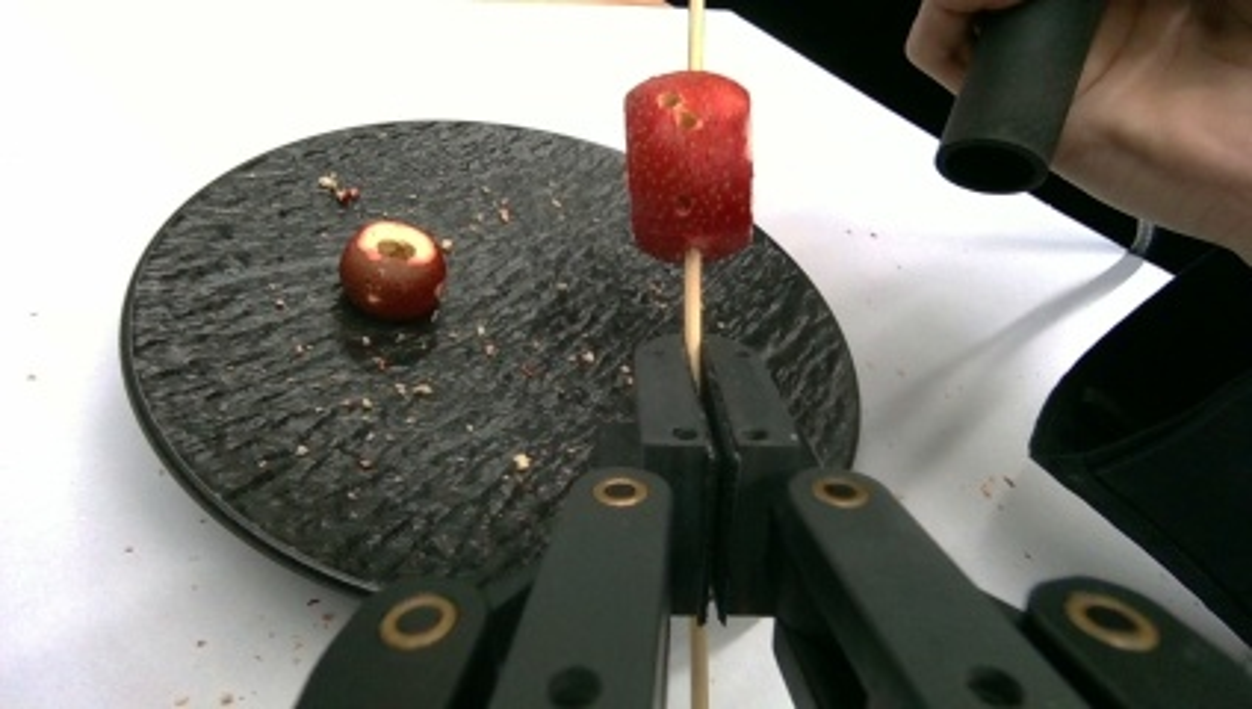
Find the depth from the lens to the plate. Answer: Around 5.8 in.
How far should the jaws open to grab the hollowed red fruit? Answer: 1.1 in
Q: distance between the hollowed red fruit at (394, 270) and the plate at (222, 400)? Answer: Estimated: 2.2 in.
